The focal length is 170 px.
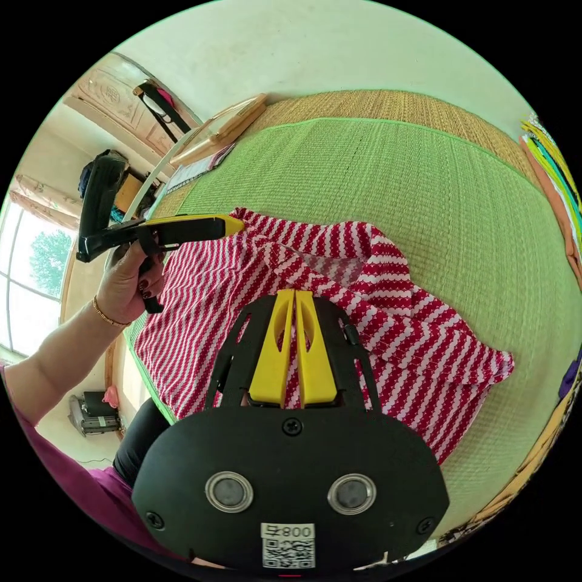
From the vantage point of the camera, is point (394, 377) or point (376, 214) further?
point (376, 214)

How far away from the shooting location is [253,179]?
30.6 cm

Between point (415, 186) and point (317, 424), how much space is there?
11.53 inches

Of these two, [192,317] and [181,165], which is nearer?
[192,317]

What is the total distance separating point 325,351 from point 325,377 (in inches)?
0.54

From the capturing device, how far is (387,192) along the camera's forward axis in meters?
0.192

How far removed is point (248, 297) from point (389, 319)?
16.8 centimetres

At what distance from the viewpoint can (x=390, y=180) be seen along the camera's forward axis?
0.633 ft

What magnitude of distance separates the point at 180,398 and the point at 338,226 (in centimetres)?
33.8

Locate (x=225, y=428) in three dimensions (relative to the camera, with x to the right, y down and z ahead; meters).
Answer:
(-0.022, 0.042, 0.042)

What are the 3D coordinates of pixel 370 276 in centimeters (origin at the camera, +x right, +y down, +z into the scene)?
(7.2, -1.9, 15.2)

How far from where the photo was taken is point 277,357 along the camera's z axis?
74mm

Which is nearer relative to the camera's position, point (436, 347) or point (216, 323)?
point (436, 347)

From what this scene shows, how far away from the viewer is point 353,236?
170 mm

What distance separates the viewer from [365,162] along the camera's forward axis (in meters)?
0.215

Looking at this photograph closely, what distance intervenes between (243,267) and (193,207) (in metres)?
0.312

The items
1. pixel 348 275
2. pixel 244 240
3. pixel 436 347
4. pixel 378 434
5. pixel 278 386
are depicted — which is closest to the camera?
pixel 378 434

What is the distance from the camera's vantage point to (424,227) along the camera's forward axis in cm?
16.5

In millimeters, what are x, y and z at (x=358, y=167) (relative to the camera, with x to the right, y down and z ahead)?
(104, -208, 218)

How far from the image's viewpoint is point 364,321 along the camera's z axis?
0.465 feet

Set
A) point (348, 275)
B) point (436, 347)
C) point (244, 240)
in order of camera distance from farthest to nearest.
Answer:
1. point (244, 240)
2. point (348, 275)
3. point (436, 347)

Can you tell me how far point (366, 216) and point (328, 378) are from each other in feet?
0.684

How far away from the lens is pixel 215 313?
235 millimetres
